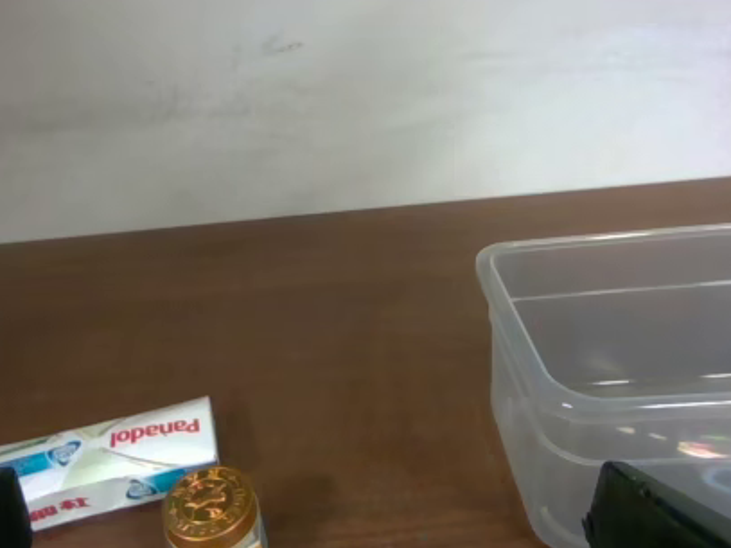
To point straight at the small gold-lidded jar at (214, 530), the robot's hand shifts in its camera picture down.
Moving straight along its axis, the tool tip reaches the level of the box at (103, 468) after sixteen centimetres.
Centering the tool tip on the small gold-lidded jar at (214, 530) calls for a sideways translation of four centimetres to the left.
The lateral offset of the container at (690, 340) from the gripper fingertips is twenty-one centimetres to the right.
